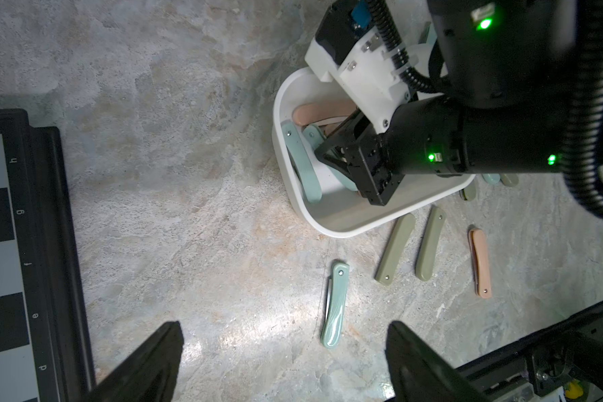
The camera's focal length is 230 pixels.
Prompt: Robot, how far forward along the gripper's pointing direction is the chessboard at pixel (25, 335) from your fingertips?
Response: 5.5 centimetres

Prompt: In gripper terms, how much left/right and up/down until the tool tip points at the chessboard at pixel (25, 335)?
Response: left by 20.4 centimetres, then down by 8.1 centimetres

